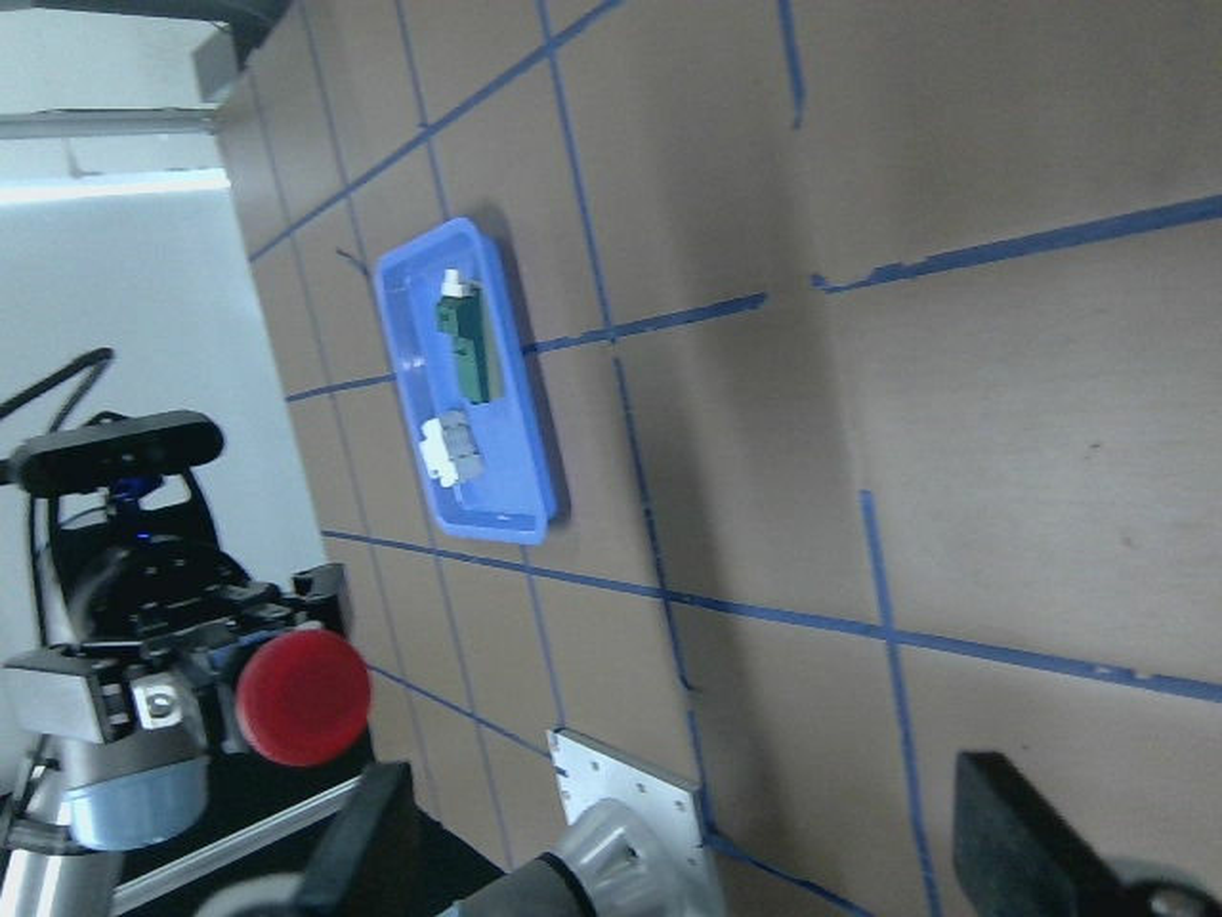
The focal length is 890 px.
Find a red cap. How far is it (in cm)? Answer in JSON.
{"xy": [302, 686], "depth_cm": 33.9}
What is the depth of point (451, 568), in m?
1.09
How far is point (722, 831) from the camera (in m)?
0.82
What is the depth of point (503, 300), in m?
0.84
